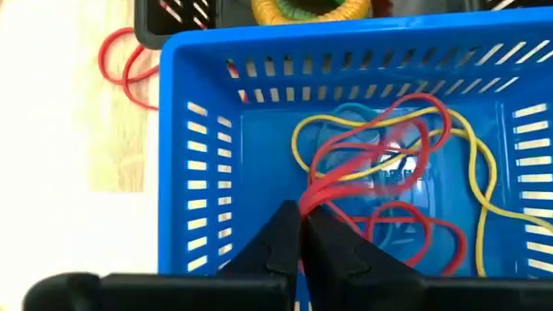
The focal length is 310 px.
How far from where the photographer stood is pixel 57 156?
0.525ft

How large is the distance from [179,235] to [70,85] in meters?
0.121

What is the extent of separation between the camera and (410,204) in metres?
0.140

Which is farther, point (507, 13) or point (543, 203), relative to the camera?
point (543, 203)

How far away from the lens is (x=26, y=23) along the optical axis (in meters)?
0.169

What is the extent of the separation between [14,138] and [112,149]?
58 millimetres

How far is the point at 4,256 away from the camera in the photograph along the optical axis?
0.157 meters

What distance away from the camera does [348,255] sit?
6.6cm

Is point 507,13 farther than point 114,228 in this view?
No

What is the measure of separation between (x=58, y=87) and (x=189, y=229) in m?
0.123

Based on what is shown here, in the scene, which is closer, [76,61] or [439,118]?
[439,118]

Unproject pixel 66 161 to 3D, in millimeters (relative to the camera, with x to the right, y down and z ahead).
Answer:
(-111, 3, 159)

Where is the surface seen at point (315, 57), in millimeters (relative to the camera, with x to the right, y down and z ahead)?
(14, -34, 109)

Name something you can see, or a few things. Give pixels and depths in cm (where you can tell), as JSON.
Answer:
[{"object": "blue basket", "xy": [188, 148], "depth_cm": 10.5}, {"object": "thin red rubber band", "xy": [383, 167]}]

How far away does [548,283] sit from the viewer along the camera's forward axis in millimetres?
35

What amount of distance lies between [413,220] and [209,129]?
9.7 cm

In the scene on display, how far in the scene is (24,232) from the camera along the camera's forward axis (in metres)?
0.158

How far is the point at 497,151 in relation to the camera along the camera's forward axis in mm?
140
